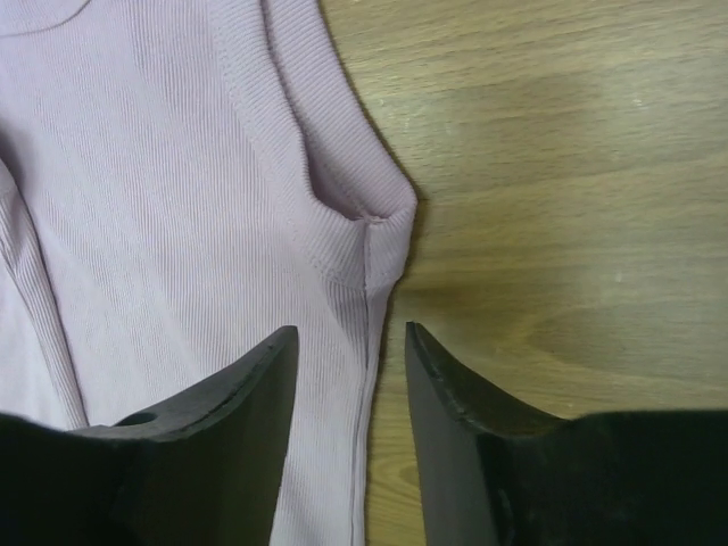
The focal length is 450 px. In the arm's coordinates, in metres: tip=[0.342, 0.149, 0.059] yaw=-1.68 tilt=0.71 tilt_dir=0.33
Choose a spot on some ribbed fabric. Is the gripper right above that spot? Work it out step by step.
Ribbed fabric: pixel (203, 193)
Going straight down, the gripper lands at: (377, 309)
Offset right in the picture ≈ -0.076 m
Offset up in the picture ≈ 0.043 m
Picture right, in the arm's axes = (cos(yaw), sin(yaw)) = (cos(-1.68), sin(-1.68)) = (-0.109, -0.994)
Picture up, in the arm's axes = (-sin(yaw), cos(yaw)) = (0.994, -0.109)
Move = offset right × picture right + offset up × picture up = -0.076 × (-0.109, -0.994) + 0.043 × (0.994, -0.109) = (0.051, 0.071) m
Goal = tip + move = (0.342, 0.149) + (0.051, 0.071) = (0.393, 0.220) m
Distance to move = √(0.051² + 0.071²) = 0.087 m
Lined up (within 0.02 m)? 0.087 ≥ 0.02, so no
